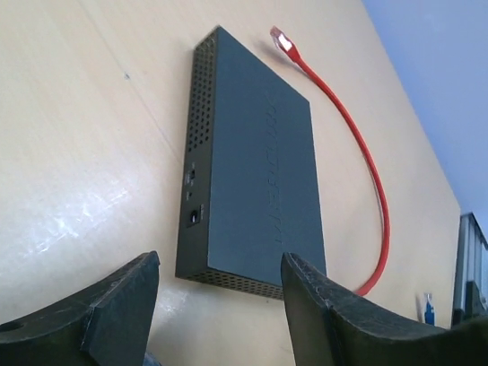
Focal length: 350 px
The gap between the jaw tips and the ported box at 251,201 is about 5.4 cm.
